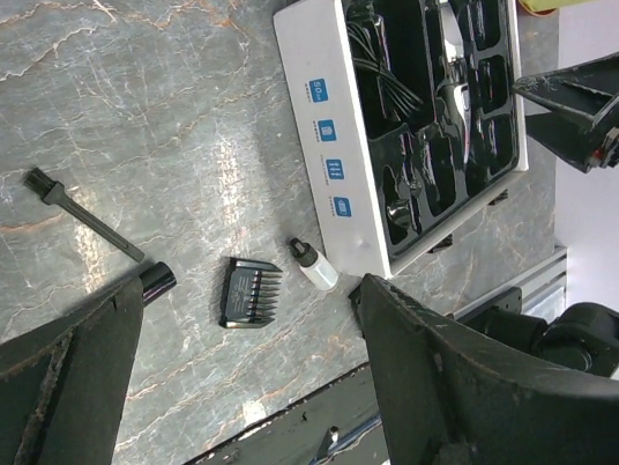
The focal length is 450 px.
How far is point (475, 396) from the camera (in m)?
0.072
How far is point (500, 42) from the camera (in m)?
0.441
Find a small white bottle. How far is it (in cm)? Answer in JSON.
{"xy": [315, 267], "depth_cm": 35.3}
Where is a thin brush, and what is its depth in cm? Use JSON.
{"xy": [86, 216], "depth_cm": 25.4}
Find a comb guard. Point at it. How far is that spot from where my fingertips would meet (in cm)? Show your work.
Where the fingertips would meet: pixel (250, 282), depth ≈ 14.9 cm
Comb guard: pixel (252, 292), depth ≈ 32.4 cm
Ahead = object depth − fingertip depth = 32.4 − 14.9 = 17.5 cm
Right of the fingertips ≈ -0.1 cm
Down from the fingertips ≈ 2.9 cm
Distance = √(ahead² + right² + down²) = √(17.5² + (-0.1)² + 2.9²) = 17.7 cm
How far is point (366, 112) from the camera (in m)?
0.333
